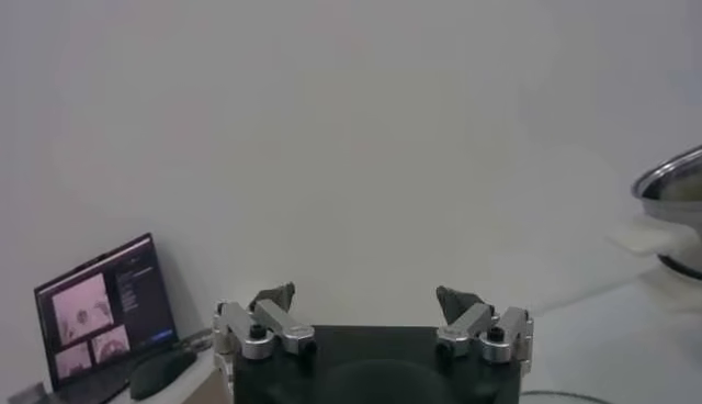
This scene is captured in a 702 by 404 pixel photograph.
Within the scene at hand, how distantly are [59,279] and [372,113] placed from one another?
0.840m

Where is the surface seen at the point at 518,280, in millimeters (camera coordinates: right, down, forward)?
(310, 134, 668)

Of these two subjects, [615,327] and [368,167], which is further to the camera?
[368,167]

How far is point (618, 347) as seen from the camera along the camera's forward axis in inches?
19.21

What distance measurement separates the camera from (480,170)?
659mm

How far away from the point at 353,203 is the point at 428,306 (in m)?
0.250

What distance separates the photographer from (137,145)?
80.7cm

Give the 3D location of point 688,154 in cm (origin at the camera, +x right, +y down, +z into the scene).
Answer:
(39.4, -6.3, 41.9)

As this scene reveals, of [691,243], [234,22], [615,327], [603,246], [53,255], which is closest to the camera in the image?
[691,243]

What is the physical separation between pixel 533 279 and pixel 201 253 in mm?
687

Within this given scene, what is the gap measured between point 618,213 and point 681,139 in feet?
0.493

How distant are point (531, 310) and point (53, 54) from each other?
3.805 ft

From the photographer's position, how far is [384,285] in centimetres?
72.5

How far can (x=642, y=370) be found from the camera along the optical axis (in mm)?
434

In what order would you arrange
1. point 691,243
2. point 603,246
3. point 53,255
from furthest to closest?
point 53,255
point 603,246
point 691,243

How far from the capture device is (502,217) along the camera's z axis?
2.168 feet

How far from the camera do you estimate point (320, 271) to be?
75.0cm

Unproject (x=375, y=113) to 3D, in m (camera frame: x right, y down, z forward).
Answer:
(0.047, -0.178, 0.686)

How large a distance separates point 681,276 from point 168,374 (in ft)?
2.050

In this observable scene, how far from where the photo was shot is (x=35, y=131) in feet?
2.816

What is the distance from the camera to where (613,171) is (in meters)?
0.614

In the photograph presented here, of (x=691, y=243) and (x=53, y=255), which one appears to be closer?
(x=691, y=243)

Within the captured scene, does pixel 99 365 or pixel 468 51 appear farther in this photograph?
pixel 99 365
